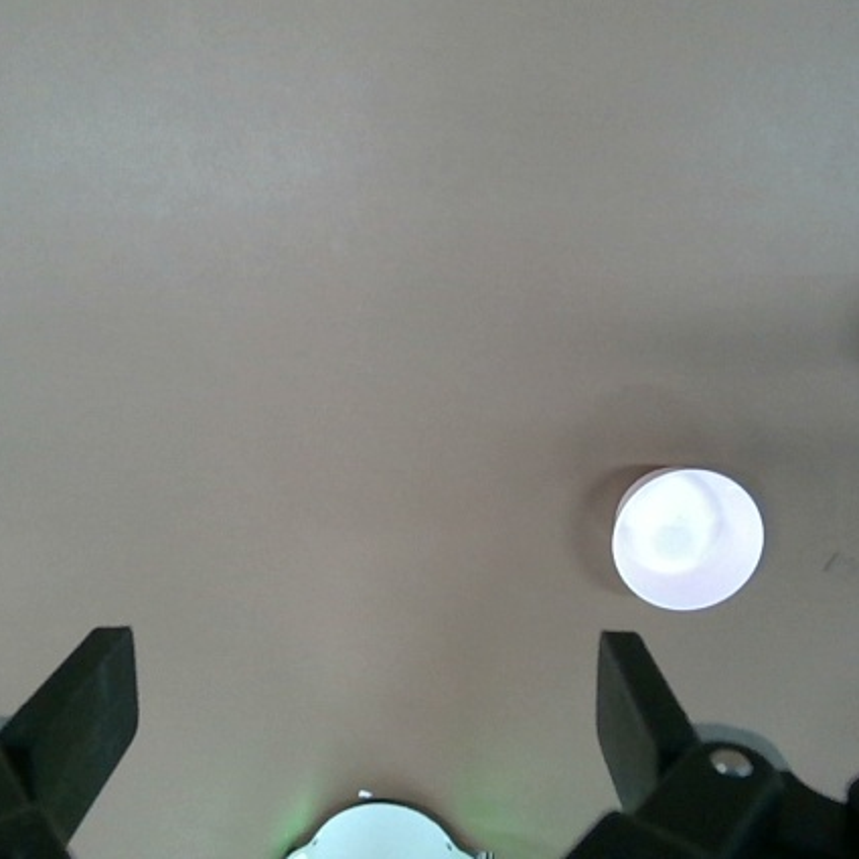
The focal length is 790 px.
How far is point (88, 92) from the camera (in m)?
0.61
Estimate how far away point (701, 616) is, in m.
0.68
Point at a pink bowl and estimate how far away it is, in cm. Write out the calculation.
Pixel: (687, 537)
Edges: (610, 539), (764, 539)
Size in pixels = 764 − 610 = 154 px
Actual size ≈ 12.4 cm
Distance from the camera = focal length × actual size / size in pixels = 790 × 12.4 / 154 = 63.6 cm
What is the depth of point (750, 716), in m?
0.70
